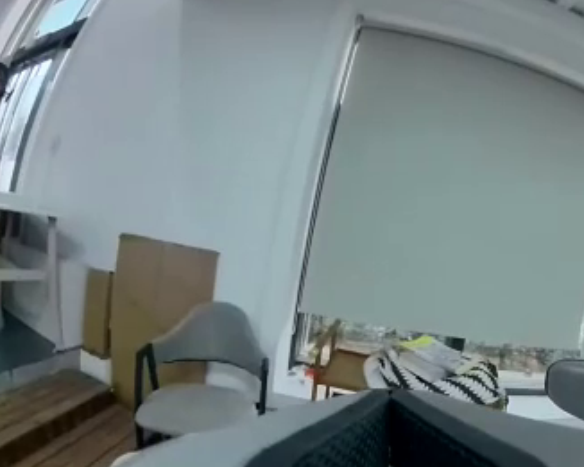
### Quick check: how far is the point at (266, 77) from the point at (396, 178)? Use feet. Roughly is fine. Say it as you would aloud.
Three feet

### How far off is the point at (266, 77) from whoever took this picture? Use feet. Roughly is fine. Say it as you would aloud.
Five feet

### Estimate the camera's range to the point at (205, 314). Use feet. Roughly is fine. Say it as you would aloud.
Four feet

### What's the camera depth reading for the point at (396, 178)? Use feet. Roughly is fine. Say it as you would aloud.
Four feet

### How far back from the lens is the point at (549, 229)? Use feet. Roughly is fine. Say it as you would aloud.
Three feet

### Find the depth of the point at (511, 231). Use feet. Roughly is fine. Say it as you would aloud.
Four feet

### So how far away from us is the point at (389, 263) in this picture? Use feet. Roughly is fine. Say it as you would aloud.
Four feet

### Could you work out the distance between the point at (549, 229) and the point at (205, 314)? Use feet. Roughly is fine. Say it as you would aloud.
Six feet

